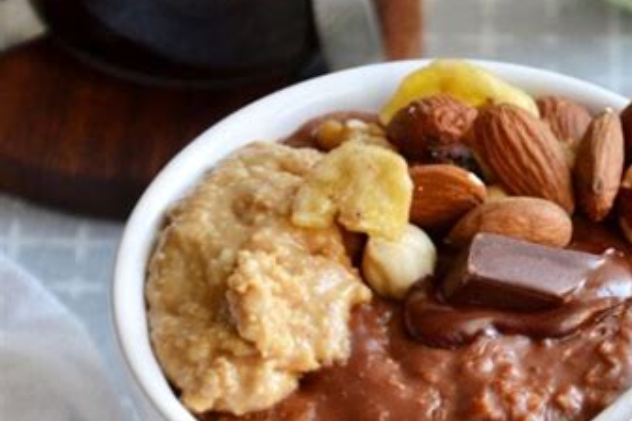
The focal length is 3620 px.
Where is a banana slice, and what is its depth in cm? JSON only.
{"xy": [457, 87], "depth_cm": 63.0}
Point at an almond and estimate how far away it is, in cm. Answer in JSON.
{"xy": [515, 221], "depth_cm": 60.1}
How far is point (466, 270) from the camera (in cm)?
59.2
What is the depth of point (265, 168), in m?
0.618
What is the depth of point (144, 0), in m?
0.693
